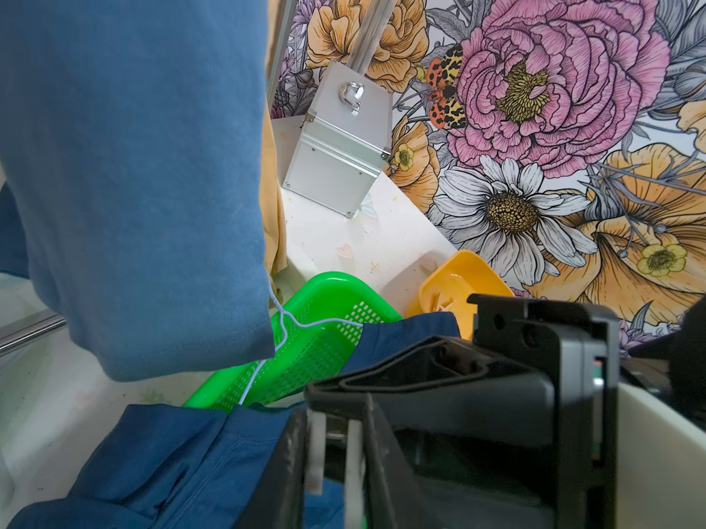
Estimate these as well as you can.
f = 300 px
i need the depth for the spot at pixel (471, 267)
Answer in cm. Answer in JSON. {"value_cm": 66.1}
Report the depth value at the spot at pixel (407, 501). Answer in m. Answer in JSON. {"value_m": 0.062}
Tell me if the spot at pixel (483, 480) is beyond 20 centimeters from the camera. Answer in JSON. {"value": false}
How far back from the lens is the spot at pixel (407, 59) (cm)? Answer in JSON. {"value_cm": 70.0}
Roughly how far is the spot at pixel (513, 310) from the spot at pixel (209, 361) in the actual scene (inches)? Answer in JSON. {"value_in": 5.6}
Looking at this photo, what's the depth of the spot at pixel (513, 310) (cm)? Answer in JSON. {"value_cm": 13.4}
